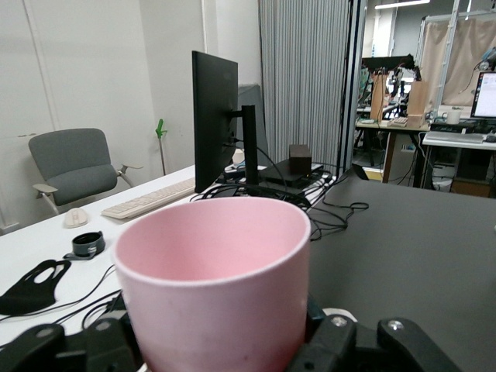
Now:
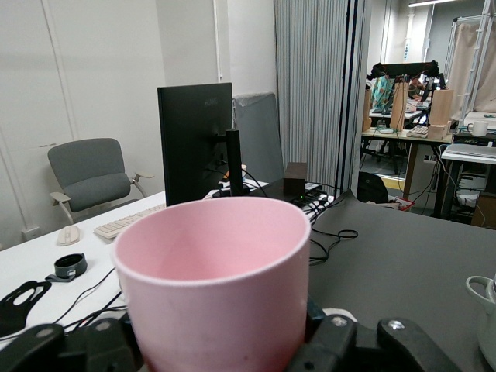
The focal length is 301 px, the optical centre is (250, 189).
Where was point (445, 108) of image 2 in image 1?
[421, 99]
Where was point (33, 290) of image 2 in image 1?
[53, 268]
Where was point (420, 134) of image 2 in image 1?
[399, 123]
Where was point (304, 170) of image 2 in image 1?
[308, 151]
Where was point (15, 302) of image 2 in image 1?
[37, 280]
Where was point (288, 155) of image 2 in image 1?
[274, 145]
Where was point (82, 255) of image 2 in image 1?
[99, 233]
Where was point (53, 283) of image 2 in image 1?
[73, 261]
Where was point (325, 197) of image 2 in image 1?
[330, 175]
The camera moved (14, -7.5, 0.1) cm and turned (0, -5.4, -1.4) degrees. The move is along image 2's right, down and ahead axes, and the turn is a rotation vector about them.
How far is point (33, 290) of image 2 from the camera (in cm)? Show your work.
Same point in image 1: (53, 268)
Lens distortion: small
Without the rotation = (53, 268) rotated by (0, 5.4, 1.4) degrees = (90, 259)
Disparity in x = 90 - 33 = 57 px
Pixels from centre = 90 - 250 = -160 px
Depth = (focal length · move right - pixels from centre · move ahead) / disparity = (301 · 14 - (-160) · 0.1) / 57 = (4214 - (-16)) / 57 = 4230 / 57 = 74.2 cm
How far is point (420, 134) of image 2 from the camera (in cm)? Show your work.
Same point in image 1: (399, 123)
Lens distortion: small
Without the rotation = (399, 123) rotated by (0, 5.4, 1.4) degrees = (438, 124)
Disparity in x = 438 - 420 = 18 px
Pixels from centre = 438 - 250 = 188 px
Depth = (focal length · move right - pixels from centre · move ahead) / disparity = (301 · 14 - 188 · 0.1) / 18 = (4214 - 18.8) / 18 = 4195.2 / 18 = 233.1 cm
